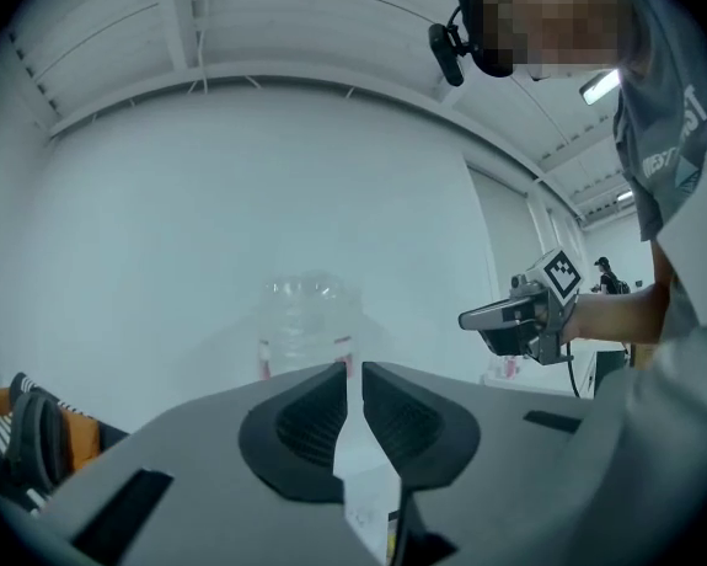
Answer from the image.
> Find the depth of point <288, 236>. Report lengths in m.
0.697 m
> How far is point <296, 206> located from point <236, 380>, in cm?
71.9 cm
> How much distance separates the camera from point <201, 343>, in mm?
549 mm
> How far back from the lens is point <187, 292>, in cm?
55.9 cm
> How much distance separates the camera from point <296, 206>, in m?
0.726 m
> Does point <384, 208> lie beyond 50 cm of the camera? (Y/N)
Y
